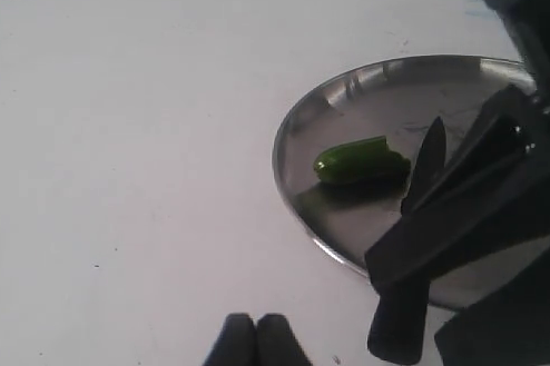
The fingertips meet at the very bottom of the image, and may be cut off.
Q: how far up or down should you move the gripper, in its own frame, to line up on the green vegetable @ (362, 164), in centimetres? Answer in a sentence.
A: You'd move 2.4 centimetres down.
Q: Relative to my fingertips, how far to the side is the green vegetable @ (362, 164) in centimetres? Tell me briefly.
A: For the green vegetable @ (362, 164): 7.0 centimetres right.
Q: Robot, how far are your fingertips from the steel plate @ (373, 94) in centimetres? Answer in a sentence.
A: I estimate 34.9 centimetres.
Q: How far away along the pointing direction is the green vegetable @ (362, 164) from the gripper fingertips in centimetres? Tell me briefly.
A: 23.2 centimetres forward.
